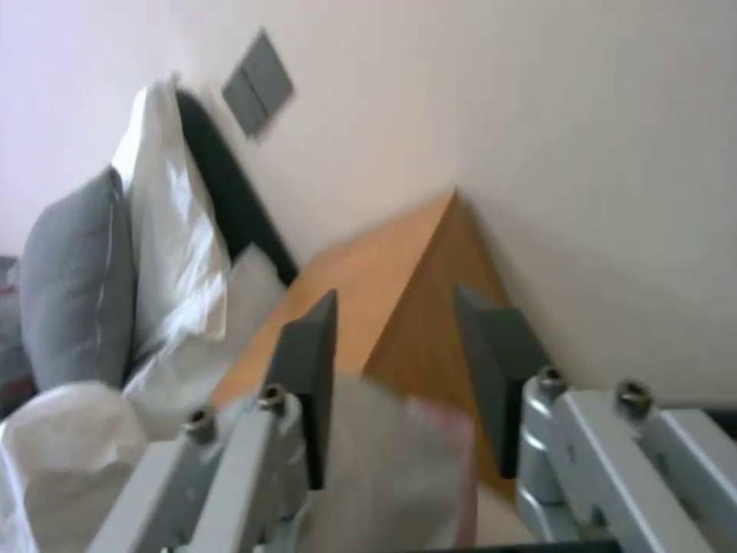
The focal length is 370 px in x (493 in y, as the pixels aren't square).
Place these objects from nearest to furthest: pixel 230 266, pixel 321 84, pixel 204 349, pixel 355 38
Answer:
pixel 355 38
pixel 321 84
pixel 204 349
pixel 230 266

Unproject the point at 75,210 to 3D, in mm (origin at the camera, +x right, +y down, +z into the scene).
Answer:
(-571, -95, 718)

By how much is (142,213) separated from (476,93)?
2.221 feet

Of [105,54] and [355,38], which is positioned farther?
[105,54]

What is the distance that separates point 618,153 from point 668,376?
29.7cm

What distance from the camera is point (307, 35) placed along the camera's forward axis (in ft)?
1.977

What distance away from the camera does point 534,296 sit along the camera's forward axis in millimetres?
625

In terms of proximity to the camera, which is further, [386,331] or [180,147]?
[180,147]

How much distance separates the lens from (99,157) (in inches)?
47.76

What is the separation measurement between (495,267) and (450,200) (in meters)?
0.133

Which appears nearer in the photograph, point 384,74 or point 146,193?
point 384,74

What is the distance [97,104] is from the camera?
104.9cm

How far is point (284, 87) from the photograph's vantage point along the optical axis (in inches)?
26.72

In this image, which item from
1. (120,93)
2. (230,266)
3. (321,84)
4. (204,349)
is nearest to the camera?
(321,84)

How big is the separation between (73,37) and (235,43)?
585mm

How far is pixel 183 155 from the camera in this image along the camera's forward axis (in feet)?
2.636

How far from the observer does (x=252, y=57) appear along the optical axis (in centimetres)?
67.9

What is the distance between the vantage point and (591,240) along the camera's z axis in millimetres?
527

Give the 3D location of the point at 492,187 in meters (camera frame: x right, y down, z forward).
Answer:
(0.184, -0.102, 0.565)

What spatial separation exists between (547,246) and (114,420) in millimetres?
681

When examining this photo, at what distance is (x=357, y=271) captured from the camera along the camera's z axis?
61.3 cm

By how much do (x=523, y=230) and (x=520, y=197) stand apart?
0.143ft

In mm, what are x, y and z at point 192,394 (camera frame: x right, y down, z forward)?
(-339, 168, 710)
